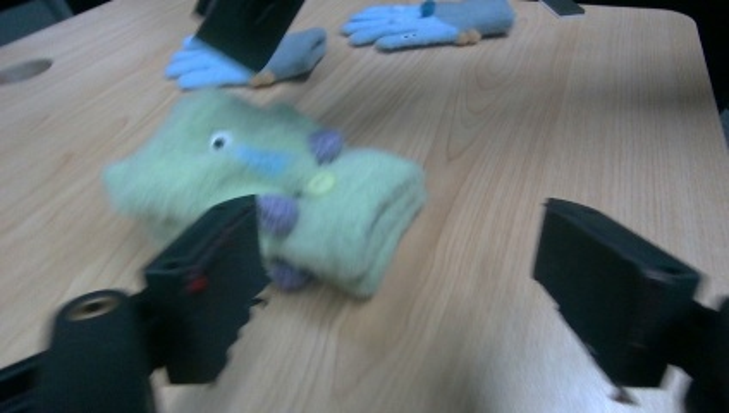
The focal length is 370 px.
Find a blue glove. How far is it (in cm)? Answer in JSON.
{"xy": [398, 26], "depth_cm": 30.4}
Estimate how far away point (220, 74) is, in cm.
27.9
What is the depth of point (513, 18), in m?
0.292
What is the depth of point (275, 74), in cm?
26.8
